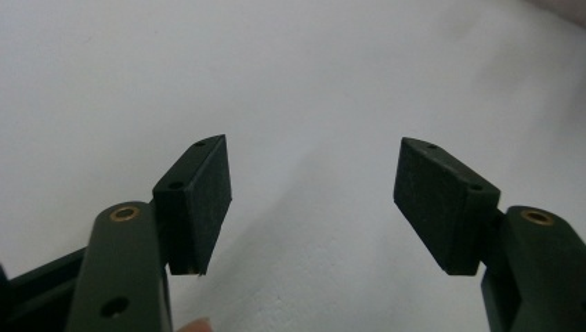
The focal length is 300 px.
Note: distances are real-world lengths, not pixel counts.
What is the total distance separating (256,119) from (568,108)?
0.703ft

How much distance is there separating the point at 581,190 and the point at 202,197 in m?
0.210

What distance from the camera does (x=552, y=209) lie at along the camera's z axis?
16.3 cm

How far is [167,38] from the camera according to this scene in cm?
20.3

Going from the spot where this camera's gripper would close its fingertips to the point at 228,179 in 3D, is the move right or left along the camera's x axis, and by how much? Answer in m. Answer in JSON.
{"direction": "left", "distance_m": 0.029}

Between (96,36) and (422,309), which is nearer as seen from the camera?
(422,309)

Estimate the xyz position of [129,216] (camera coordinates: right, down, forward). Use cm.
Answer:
(-4.0, 1.2, 7.4)

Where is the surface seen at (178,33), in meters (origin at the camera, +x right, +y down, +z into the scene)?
(-0.079, -0.092, 0.206)

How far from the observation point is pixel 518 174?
0.172m

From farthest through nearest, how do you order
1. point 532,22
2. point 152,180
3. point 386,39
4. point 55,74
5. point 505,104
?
point 532,22, point 386,39, point 505,104, point 55,74, point 152,180

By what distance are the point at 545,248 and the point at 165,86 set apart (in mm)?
188

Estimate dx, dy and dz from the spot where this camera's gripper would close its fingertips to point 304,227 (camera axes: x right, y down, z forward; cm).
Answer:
(0.1, 3.4, 3.6)

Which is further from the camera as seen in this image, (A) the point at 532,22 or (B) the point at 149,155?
(A) the point at 532,22

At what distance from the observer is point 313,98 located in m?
0.187

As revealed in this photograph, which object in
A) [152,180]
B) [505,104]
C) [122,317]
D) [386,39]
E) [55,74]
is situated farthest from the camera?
[386,39]

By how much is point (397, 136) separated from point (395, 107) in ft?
0.078

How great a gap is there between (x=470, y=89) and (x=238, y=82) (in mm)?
158

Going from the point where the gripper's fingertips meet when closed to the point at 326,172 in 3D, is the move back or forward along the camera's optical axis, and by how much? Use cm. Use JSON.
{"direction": "forward", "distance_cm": 5.3}

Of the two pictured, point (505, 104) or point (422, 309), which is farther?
point (505, 104)

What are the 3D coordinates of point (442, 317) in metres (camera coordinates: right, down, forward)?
(0.065, 0.065, 0.129)

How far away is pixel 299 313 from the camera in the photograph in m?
0.125

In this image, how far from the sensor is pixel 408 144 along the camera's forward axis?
0.104 metres

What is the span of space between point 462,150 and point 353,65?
89 mm

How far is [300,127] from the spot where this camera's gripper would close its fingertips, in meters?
0.069

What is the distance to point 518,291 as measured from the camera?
6.3cm

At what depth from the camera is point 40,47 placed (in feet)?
0.618

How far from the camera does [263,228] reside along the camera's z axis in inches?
5.59
